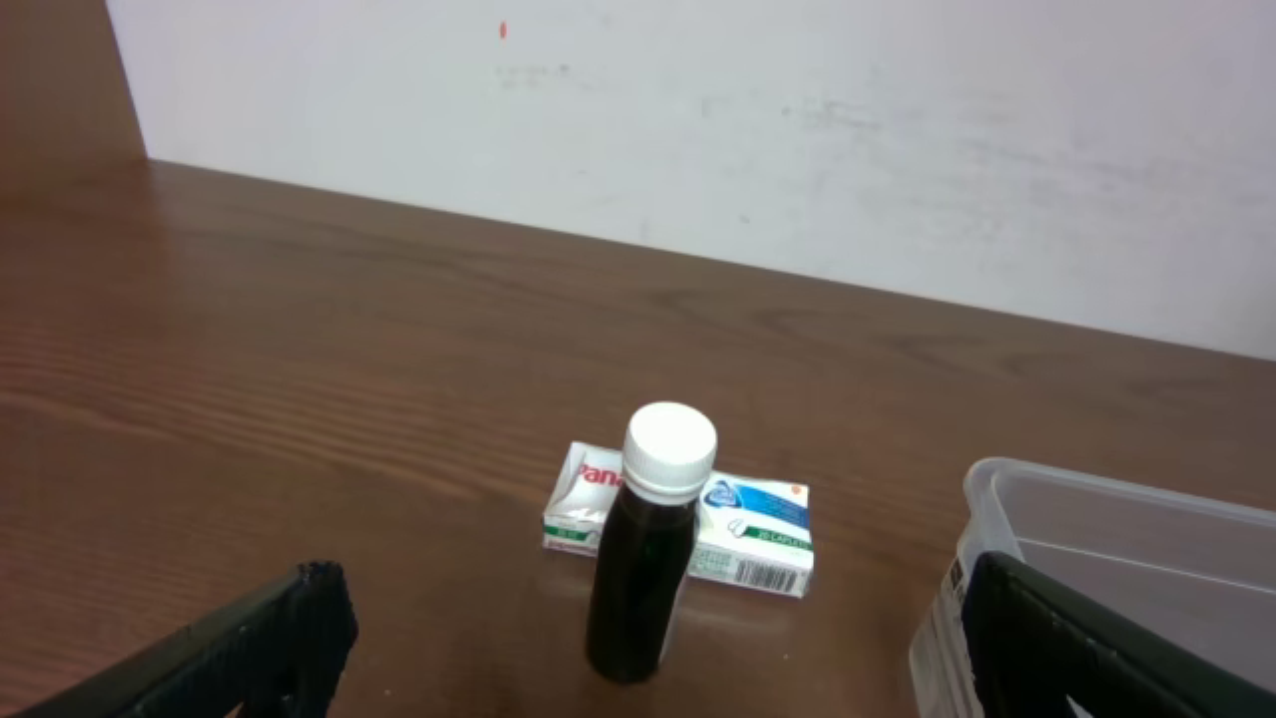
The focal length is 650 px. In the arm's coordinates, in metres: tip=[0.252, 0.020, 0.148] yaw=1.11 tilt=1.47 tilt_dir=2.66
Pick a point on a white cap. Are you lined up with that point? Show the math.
White cap: pixel (670, 447)
Spot straight below the gripper: below the image
Error right in the image ≈ 0.019 m
Error up in the image ≈ 0.097 m
Image right, in the arm's axes = (cos(yaw), sin(yaw)) = (cos(1.11), sin(1.11)) = (0.445, 0.896)
Image up, in the arm's axes = (-sin(yaw), cos(yaw)) = (-0.896, 0.445)
Move = error right × image right + error up × image up = 0.019 × (0.445, 0.896) + 0.097 × (-0.896, 0.445) = (-0.078, 0.060) m
Goal = tip + move = (0.252, 0.020) + (-0.078, 0.060) = (0.174, 0.080) m
Distance to move = √((-0.078)² + 0.060²) = 0.098 m
Lined up (within 0.02 m)? 0.098 ≥ 0.02, so no
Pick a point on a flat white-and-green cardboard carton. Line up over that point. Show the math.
Flat white-and-green cardboard carton: pixel (748, 539)
Spot straight below the gripper: below the image
Error right in the image ≈ 0.070 m
Error up in the image ≈ 0.136 m
Image right, in the arm's axes = (cos(yaw), sin(yaw)) = (cos(1.11), sin(1.11)) = (0.445, 0.896)
Image up, in the arm's axes = (-sin(yaw), cos(yaw)) = (-0.896, 0.445)
Move = error right × image right + error up × image up = 0.070 × (0.445, 0.896) + 0.136 × (-0.896, 0.445) = (-0.091, 0.123) m
Goal = tip + move = (0.252, 0.020) + (-0.091, 0.123) = (0.161, 0.143) m
Distance to move = √((-0.091)² + 0.123²) = 0.153 m
Lined up before the move (within 0.02 m)? 0.153 ≥ 0.02, so no
